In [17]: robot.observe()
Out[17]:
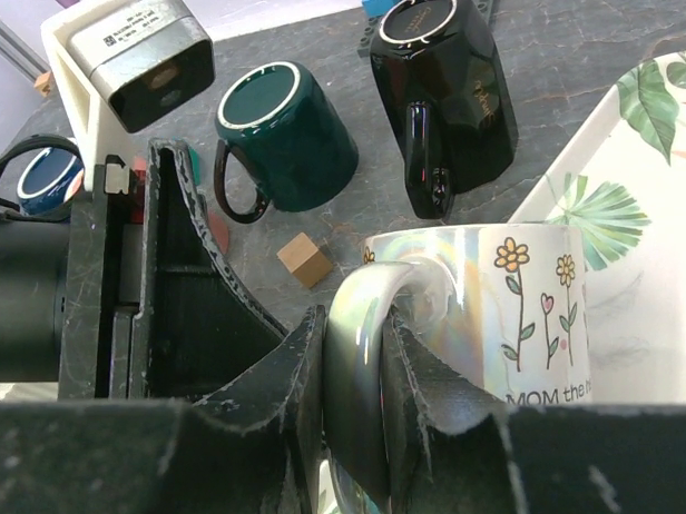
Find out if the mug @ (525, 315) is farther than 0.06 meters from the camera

Yep

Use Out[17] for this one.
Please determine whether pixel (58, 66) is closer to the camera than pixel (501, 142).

Yep

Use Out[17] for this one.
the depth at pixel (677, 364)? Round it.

0.22 meters

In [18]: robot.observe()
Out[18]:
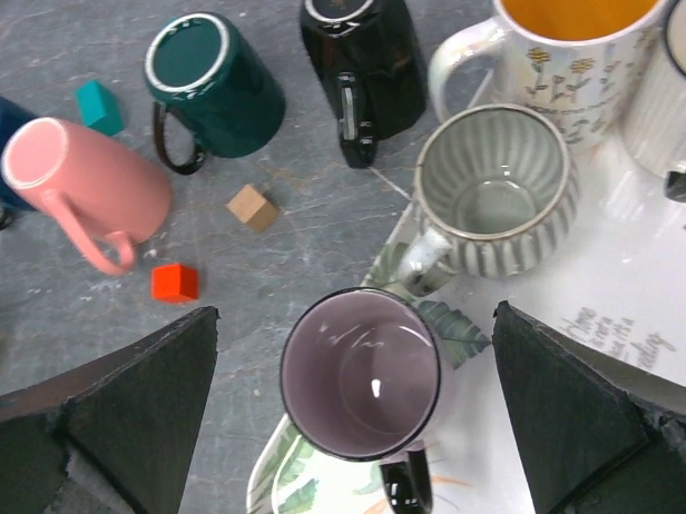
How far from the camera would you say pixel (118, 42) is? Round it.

0.51 meters

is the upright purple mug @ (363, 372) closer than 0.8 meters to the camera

Yep

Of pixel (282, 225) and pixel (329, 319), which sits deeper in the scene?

Pixel (282, 225)

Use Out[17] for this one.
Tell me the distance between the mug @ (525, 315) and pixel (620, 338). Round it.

0.12 meters

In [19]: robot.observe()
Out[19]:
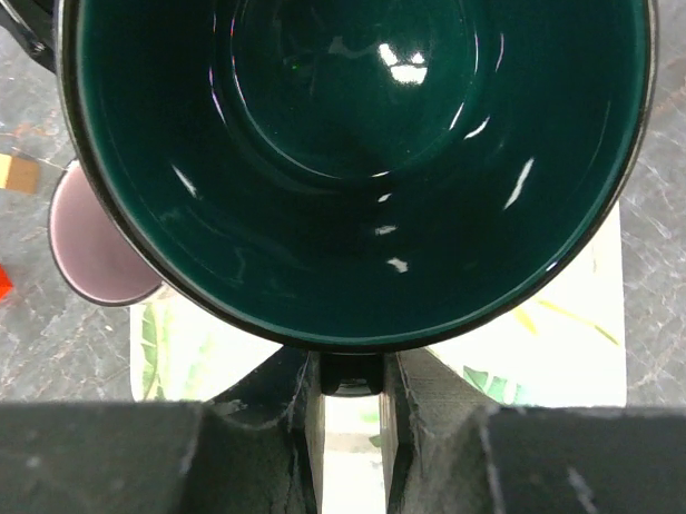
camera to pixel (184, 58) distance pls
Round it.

0.10 meters

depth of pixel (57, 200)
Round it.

0.26 meters

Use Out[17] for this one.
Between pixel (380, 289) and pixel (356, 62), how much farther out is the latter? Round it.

0.35 meters

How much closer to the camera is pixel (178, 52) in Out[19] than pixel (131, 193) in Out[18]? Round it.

0.29 meters

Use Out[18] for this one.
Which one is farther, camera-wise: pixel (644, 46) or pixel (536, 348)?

Pixel (644, 46)

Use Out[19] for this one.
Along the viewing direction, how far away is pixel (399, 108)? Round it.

0.13 meters

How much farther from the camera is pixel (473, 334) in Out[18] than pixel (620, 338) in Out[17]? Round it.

0.08 meters

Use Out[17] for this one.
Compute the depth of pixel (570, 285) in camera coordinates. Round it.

0.16 meters

